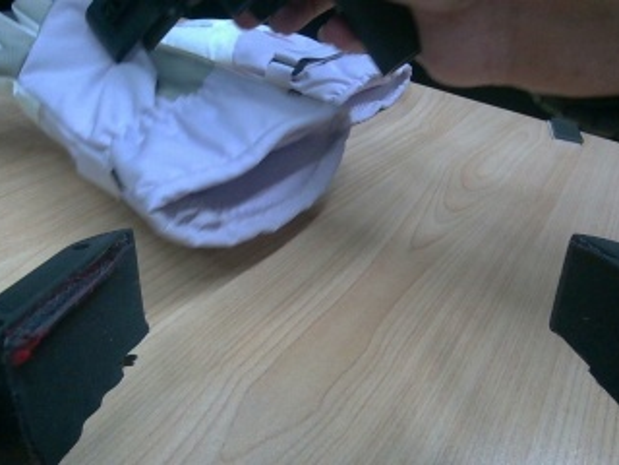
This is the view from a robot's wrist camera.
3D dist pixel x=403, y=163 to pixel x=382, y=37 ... 14 centimetres
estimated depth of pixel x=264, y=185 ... 18 centimetres
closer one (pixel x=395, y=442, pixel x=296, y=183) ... pixel x=395, y=442
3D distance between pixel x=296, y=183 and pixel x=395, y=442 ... 11 centimetres
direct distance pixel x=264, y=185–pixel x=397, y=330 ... 8 centimetres
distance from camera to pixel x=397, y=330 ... 17 centimetres
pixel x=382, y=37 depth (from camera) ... 15 centimetres
